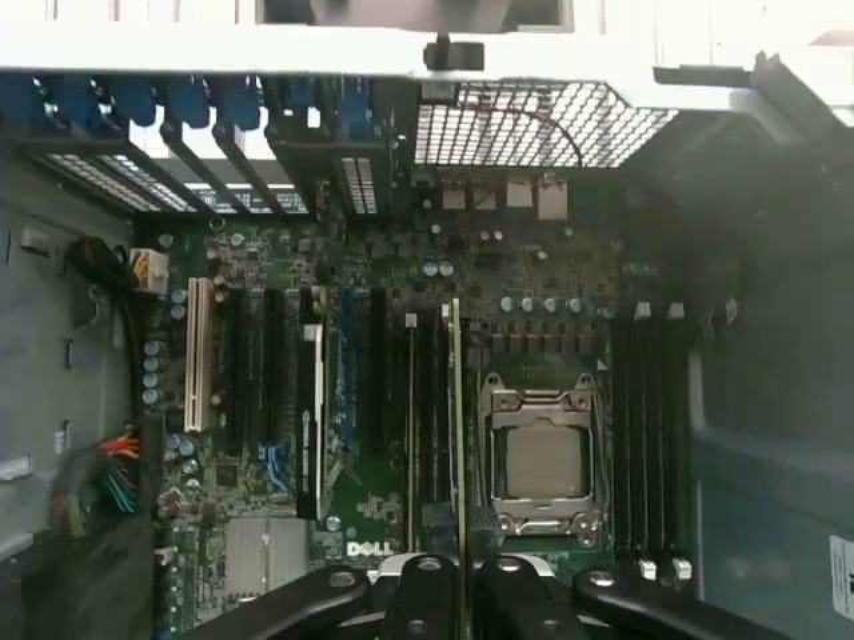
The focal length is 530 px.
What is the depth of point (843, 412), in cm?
21.3
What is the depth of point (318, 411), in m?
0.24
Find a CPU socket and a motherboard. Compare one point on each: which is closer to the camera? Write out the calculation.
CPU socket: at (541, 460), depth ≈ 30.9 cm
Motherboard: at (303, 354), depth ≈ 24.5 cm
Compare the depths: 24.5 < 30.9
Closer to the camera: motherboard
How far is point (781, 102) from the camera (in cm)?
19.1
